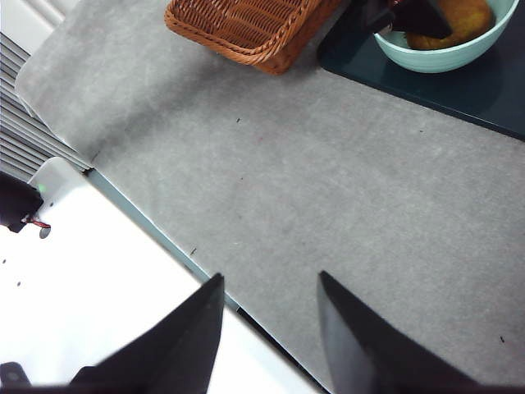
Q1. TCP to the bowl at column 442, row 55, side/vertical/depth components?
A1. Right: 13.9 centimetres, then up: 6.9 centimetres, then forward: 21.4 centimetres

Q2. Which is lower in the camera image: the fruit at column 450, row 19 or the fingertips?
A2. The fingertips

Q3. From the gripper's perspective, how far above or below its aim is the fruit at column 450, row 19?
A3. Up: 9.8 centimetres

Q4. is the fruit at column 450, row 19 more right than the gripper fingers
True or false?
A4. True

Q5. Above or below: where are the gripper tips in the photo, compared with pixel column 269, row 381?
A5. Above

